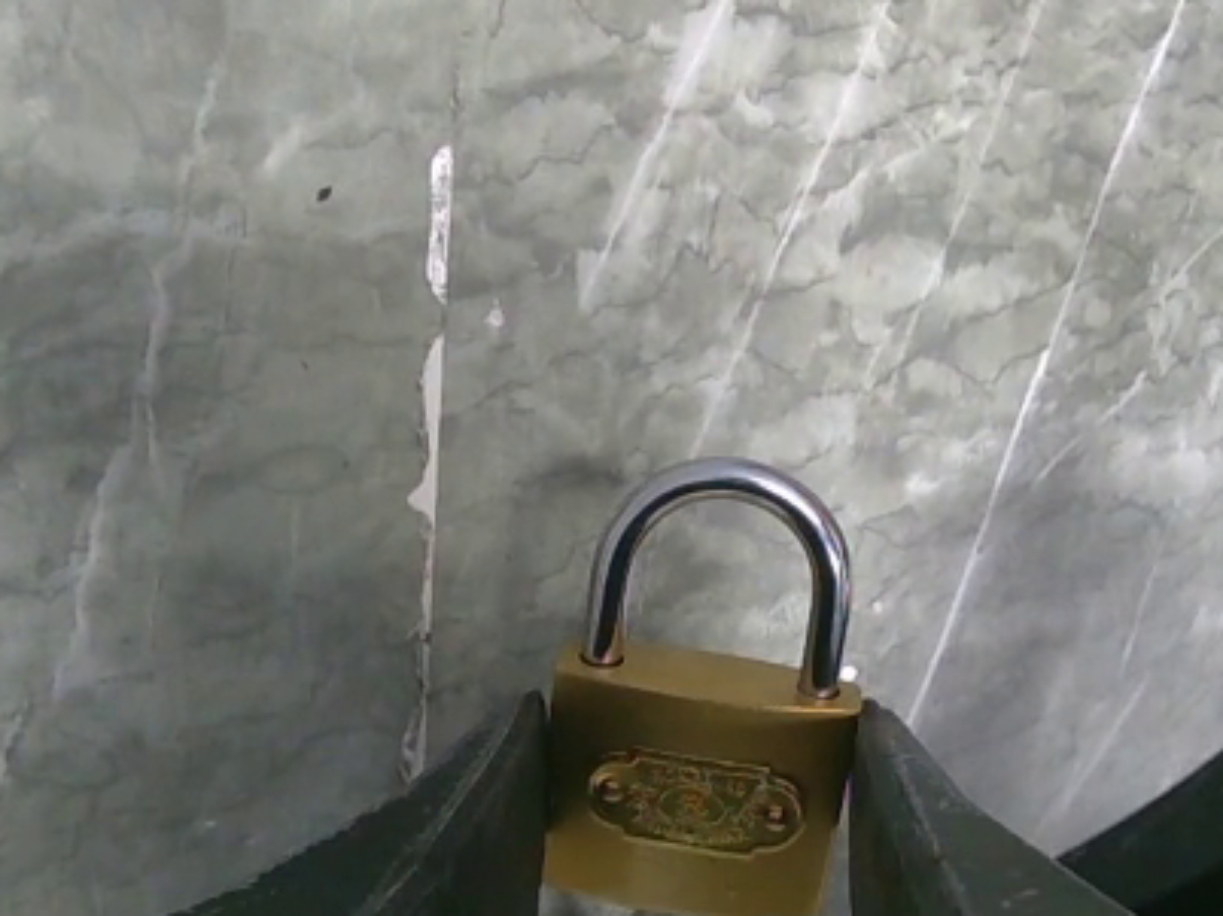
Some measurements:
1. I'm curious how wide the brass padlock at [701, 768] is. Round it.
0.04 meters wide.
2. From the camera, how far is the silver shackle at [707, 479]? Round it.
Estimated at 0.13 meters.
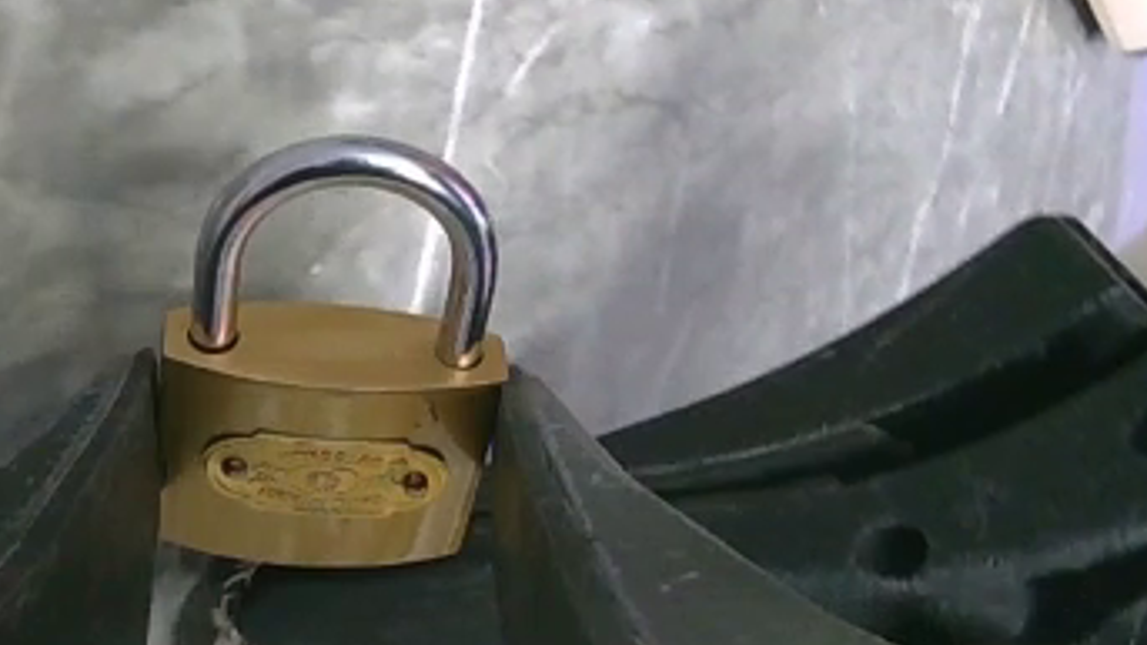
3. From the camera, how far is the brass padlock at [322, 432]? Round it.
Estimated at 0.14 meters.
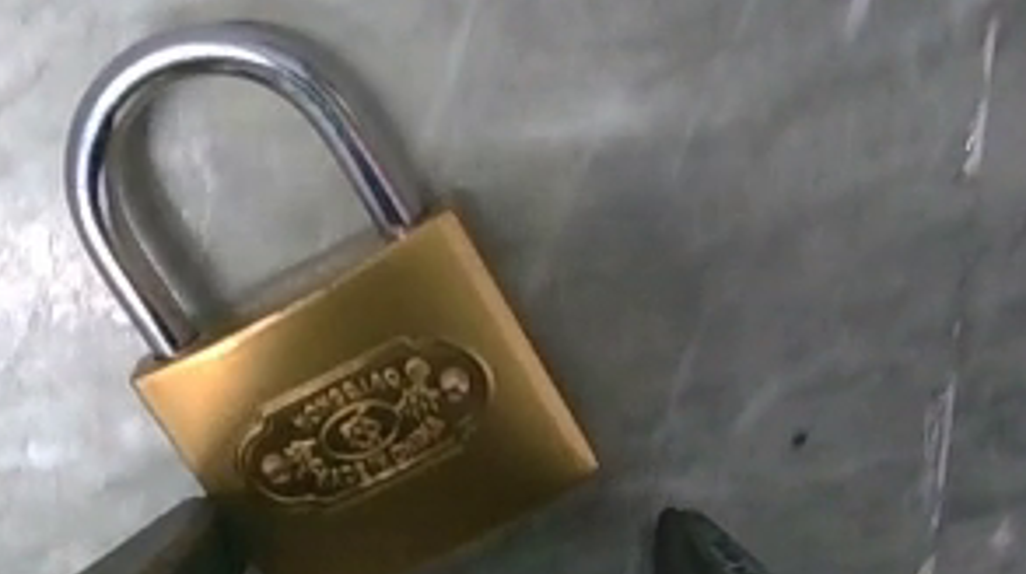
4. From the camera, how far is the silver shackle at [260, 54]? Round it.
Estimated at 0.13 meters.
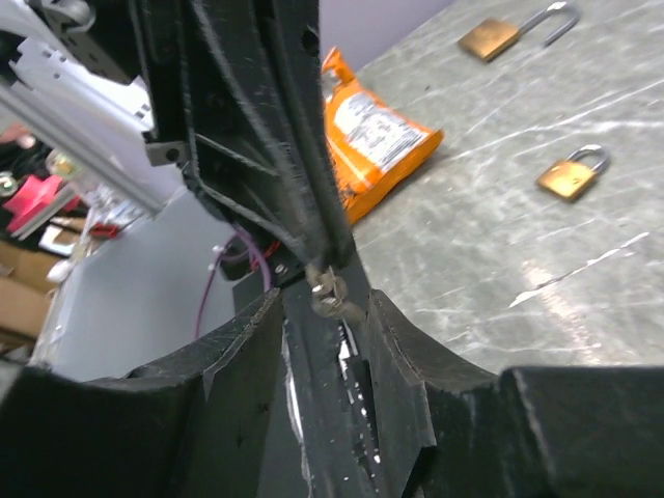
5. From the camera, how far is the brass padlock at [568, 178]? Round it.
Estimated at 0.35 meters.
